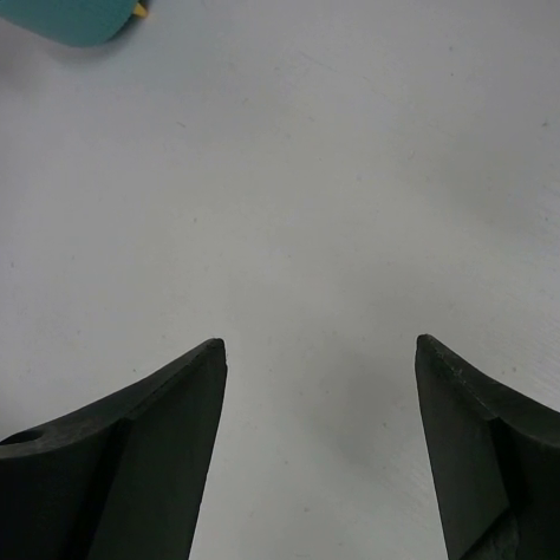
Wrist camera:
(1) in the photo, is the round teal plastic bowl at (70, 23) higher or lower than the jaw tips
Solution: Higher
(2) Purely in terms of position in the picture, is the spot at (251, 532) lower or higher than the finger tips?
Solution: Lower
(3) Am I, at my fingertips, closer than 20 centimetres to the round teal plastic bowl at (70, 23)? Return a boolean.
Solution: False
